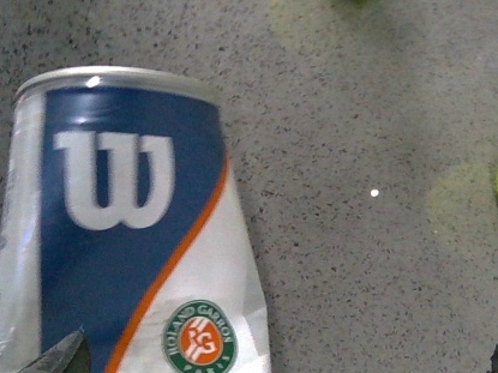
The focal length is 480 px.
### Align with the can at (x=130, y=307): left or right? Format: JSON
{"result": "left"}

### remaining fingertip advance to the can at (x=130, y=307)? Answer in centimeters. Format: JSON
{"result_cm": 4.9}

